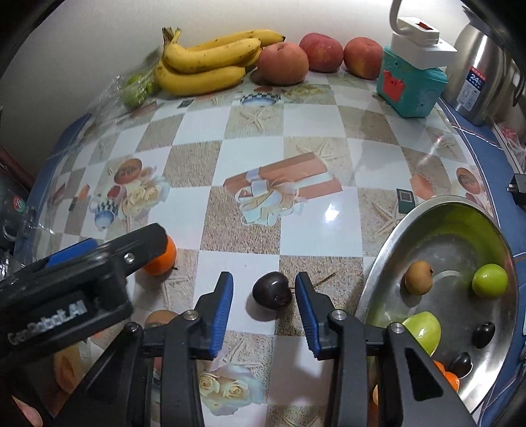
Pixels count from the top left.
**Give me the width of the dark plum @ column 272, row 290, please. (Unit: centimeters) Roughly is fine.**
3 cm

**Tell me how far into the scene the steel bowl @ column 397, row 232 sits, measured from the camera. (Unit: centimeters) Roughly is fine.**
12 cm

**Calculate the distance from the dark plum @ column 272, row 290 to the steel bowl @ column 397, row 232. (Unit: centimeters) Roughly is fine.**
9 cm

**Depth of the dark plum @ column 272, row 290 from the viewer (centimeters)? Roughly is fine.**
13 cm

